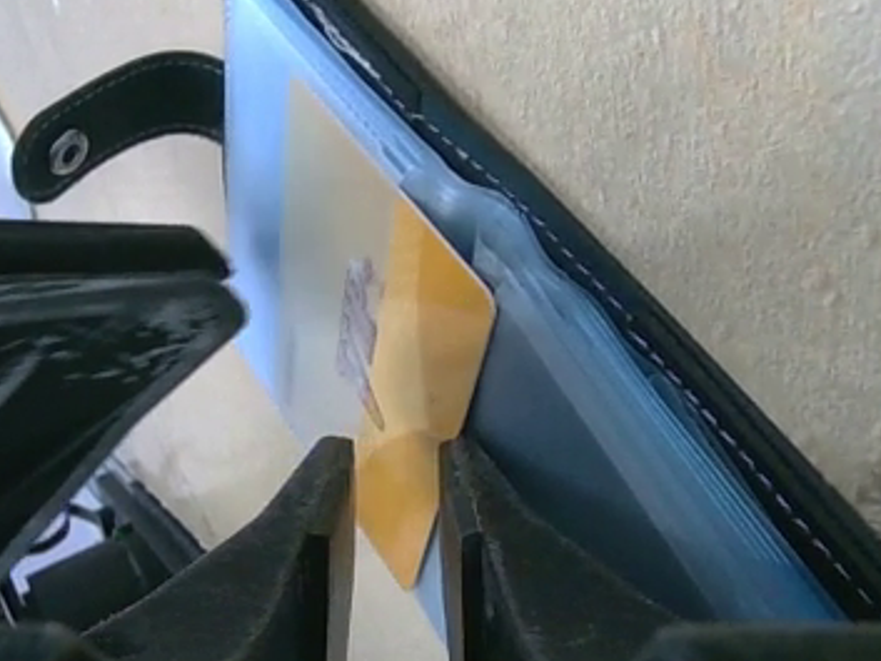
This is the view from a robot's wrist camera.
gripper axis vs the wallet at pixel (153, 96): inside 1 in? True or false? false
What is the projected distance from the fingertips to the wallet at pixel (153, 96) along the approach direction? ~7.9 cm
